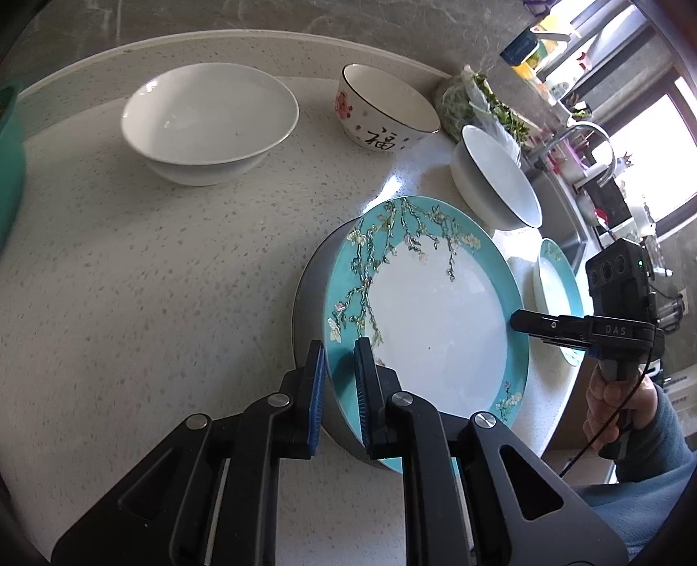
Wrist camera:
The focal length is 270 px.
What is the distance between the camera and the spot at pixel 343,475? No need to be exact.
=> Close to 15 centimetres.
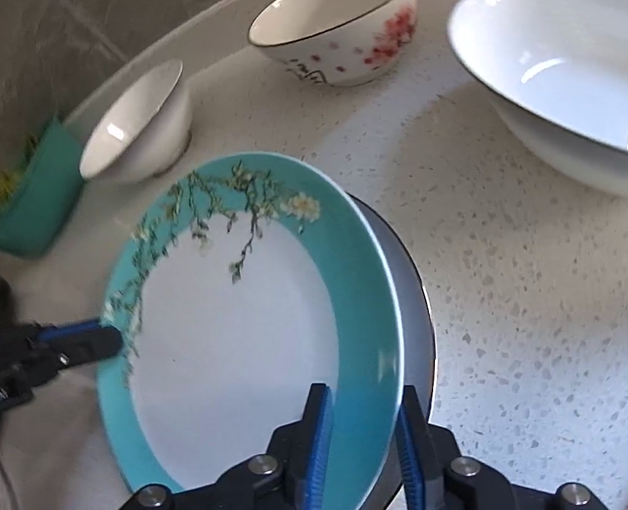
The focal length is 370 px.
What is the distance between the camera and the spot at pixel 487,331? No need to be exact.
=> Close to 15 centimetres.
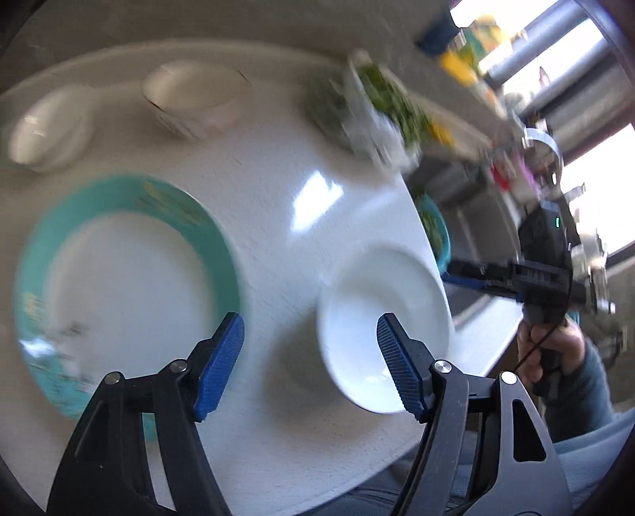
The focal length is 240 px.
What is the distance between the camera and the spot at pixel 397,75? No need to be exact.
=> Close to 42 centimetres.
